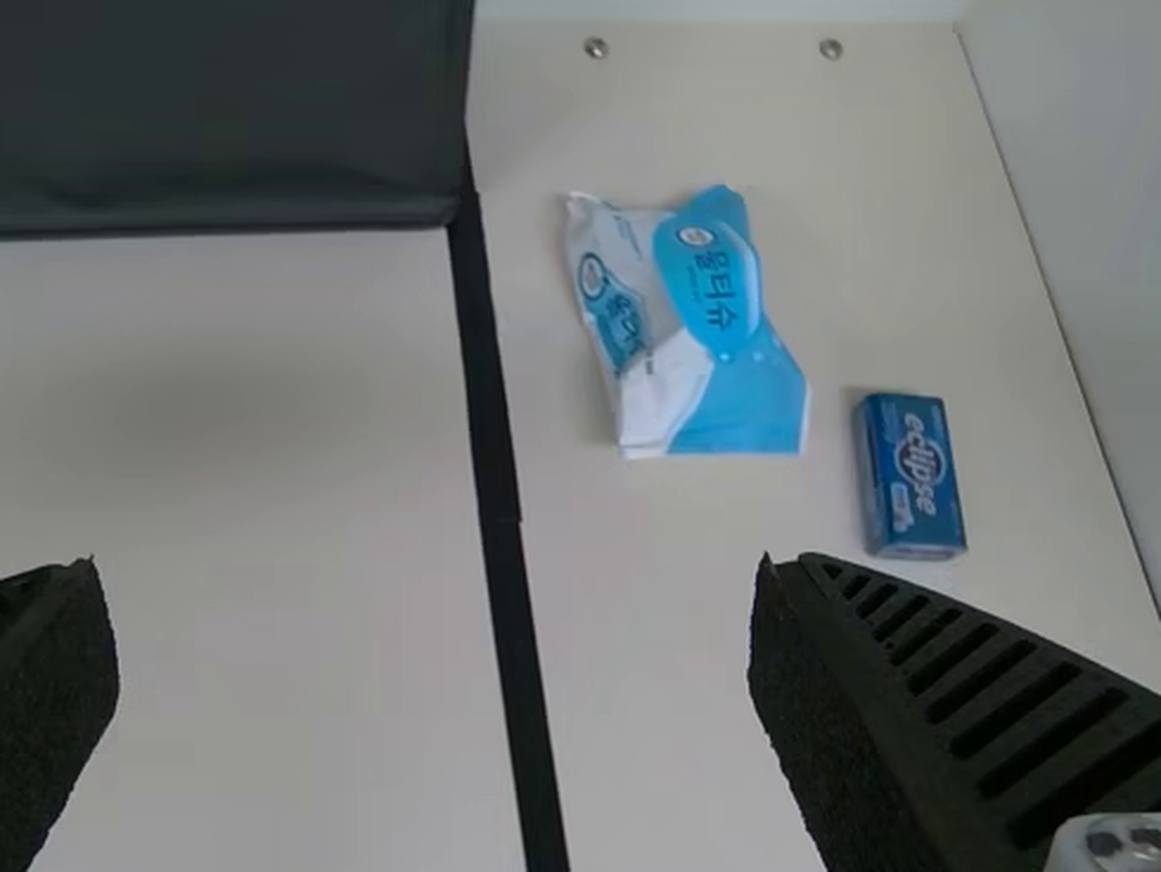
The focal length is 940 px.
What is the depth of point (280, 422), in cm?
42.3
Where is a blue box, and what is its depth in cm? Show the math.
Location: (913, 475)
Opposite edges: (898, 395), (917, 557)
Size in the image = √((917 − 898)² + (557 − 395)²) = 163 px
Real size ≈ 8.0 cm
Depth = focal length × real size ÷ size in the image = 940 × 8.0 ÷ 163 = 46.1 cm
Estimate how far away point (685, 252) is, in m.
0.404
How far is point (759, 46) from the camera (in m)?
0.534
